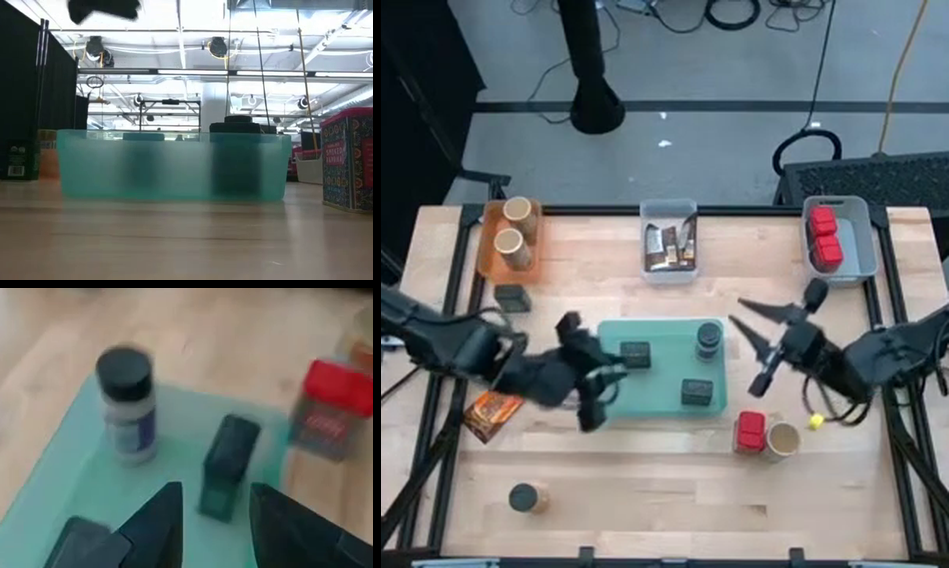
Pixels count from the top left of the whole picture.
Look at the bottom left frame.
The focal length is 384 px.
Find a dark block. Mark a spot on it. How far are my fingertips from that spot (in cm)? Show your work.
Where the fingertips would meet: pixel (213, 505), depth: about 11.0 cm
Dark block: pixel (228, 463), depth: about 28.2 cm
Ahead = object depth - fingertip depth = 28.2 - 11.0 = 17.2 cm
Right of the fingertips: about 2.7 cm
Down from the fingertips: about 0.0 cm
Straight-line distance = sqrt(ahead^2 + right^2 + down^2) = sqrt(17.2^2 + 2.7^2 + 0.0^2) = 17.4 cm
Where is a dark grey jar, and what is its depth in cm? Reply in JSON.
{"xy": [125, 399], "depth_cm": 29.6}
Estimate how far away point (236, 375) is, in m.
0.45
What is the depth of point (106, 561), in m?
0.06
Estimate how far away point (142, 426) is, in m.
0.33
